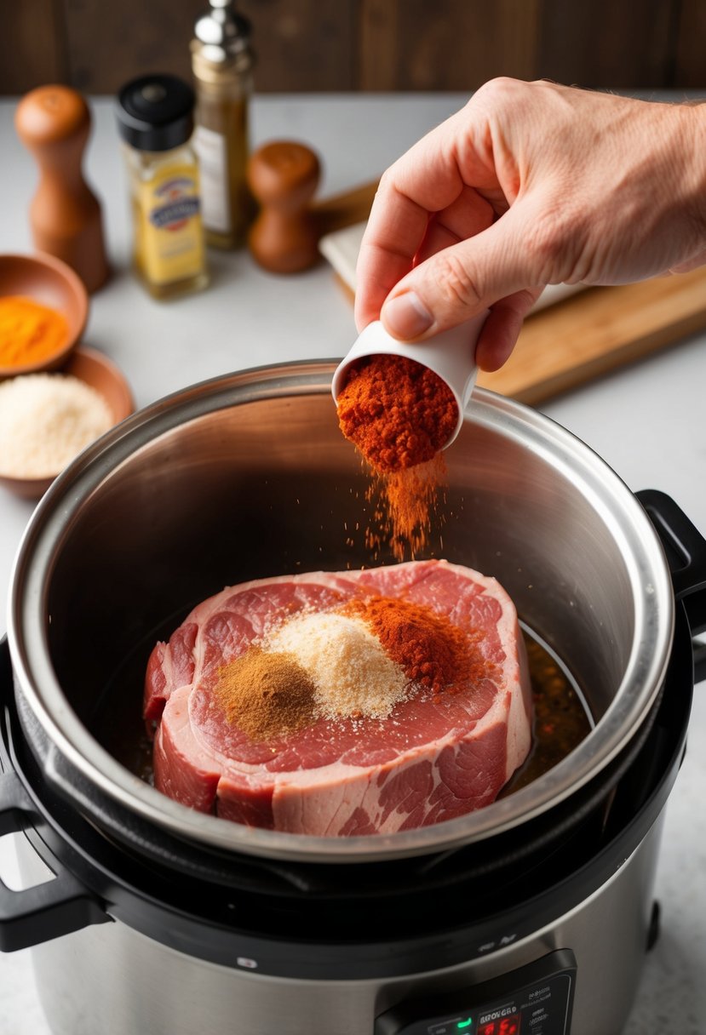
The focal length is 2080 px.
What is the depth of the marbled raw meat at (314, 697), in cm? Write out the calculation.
Edge pixels: (143, 697), (530, 697)
Real span ~ 13.7 cm
Span in pixels = 530 - 143 = 387 px
Depth = focal length * real span / span in pixels = 2080 * 13.7 / 387 = 73.6 cm
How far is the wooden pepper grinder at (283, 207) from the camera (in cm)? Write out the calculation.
Edge pixels: (283, 140), (283, 275)
Real span ~ 6.4 cm
Span in pixels = 275 - 140 = 135 px
Depth = focal length * real span / span in pixels = 2080 * 6.4 / 135 = 98.6 cm
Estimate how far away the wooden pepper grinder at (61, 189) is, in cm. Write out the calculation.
Edge pixels: (58, 85), (89, 294)
Real span ~ 9.9 cm
Span in pixels = sqrt((89 - 58)**2 + (294 - 85)**2) = 211 px
Depth = focal length * real span / span in pixels = 2080 * 9.9 / 211 = 97.6 cm
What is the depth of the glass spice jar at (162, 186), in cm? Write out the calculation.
Edge pixels: (152, 74), (169, 299)
Real span ~ 10.3 cm
Span in pixels = sqrt((169 - 152)**2 + (299 - 74)**2) = 226 px
Depth = focal length * real span / span in pixels = 2080 * 10.3 / 226 = 94.8 cm
